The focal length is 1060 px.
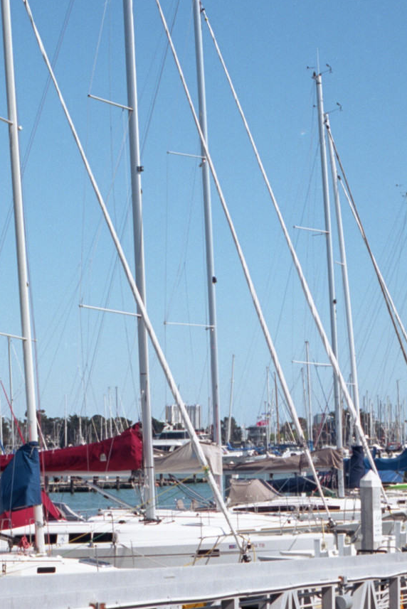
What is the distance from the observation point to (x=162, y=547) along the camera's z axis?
80.9ft

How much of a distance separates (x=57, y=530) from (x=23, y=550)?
1.81 m

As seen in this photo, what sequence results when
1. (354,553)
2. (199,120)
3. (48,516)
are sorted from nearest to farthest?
(354,553), (48,516), (199,120)

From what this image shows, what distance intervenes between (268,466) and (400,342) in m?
10.6

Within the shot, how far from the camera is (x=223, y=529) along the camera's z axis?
1019 inches

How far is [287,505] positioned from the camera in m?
34.7

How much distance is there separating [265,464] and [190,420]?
23.7 meters

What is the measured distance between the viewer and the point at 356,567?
41.7 feet

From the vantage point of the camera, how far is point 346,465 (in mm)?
38377

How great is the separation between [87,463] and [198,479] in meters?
11.8

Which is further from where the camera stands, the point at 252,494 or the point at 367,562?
the point at 252,494

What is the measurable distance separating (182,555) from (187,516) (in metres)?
3.68

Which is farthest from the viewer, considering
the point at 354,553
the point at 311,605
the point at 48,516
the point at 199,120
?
the point at 199,120

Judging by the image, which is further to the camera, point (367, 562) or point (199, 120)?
point (199, 120)

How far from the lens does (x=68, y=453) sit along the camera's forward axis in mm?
27272

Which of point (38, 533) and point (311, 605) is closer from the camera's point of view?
point (311, 605)

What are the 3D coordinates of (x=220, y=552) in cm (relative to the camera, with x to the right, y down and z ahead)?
(39, 571, 2402)

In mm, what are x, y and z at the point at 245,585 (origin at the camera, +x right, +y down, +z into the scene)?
(385, 2584, 9548)

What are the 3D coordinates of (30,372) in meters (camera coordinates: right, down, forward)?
(-3.66, 1.46, 22.66)

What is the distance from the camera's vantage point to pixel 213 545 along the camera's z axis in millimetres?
23882

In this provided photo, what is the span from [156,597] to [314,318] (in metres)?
23.8

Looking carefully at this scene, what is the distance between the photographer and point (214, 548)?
77.5 feet

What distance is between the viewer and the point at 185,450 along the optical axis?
28029 mm
